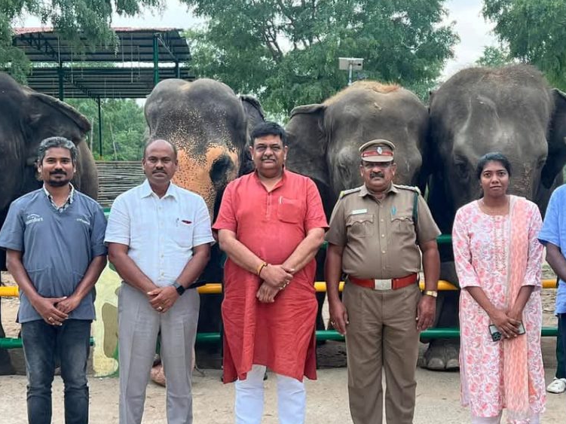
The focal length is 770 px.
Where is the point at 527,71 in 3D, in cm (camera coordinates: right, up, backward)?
(198, 114, -620)

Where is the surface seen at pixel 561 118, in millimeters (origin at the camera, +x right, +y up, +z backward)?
(2292, 769, -6257)

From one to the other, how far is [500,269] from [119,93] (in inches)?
1125

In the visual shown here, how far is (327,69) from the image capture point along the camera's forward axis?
72.1ft

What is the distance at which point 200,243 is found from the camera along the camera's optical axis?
157 inches

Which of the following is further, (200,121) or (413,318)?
(200,121)

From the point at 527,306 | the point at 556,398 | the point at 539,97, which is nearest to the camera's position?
the point at 527,306

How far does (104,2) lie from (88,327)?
61.3 feet

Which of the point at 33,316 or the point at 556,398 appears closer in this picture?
the point at 33,316

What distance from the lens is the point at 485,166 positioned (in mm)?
3745

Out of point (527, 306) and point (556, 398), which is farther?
point (556, 398)

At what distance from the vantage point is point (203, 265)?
13.0 ft

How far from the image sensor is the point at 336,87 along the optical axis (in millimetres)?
22806

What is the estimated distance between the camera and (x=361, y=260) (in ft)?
12.8

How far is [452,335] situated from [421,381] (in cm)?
42

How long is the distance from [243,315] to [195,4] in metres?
22.3

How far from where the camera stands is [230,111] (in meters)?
5.95

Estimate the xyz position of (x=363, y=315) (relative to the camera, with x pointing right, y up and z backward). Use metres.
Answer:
(0.41, -0.53, -3.90)

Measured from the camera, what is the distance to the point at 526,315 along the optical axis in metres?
3.71

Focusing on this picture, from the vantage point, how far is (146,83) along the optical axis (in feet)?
90.8

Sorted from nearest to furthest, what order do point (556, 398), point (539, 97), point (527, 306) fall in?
point (527, 306) → point (556, 398) → point (539, 97)

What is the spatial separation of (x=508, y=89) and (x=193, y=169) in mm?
2509

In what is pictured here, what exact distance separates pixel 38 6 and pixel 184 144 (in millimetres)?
15947
